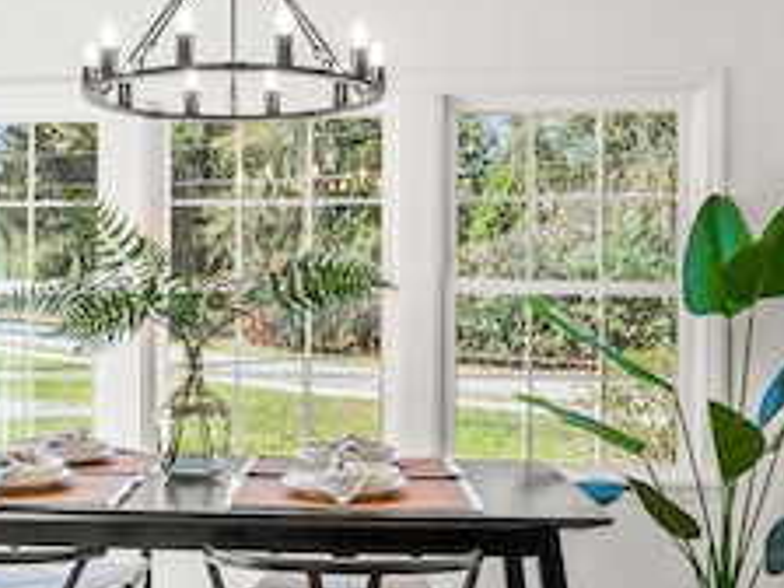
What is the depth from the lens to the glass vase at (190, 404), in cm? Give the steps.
Opposite edges: (194, 345), (194, 478)
True size across the line of sight ≈ 34.1 cm
Apparent size = 478 - 345 = 133 px
Focal length ≈ 1110 px
Distance from the camera = focal length * true size / apparent size = 1110 * 34.1 / 133 = 284.6 cm
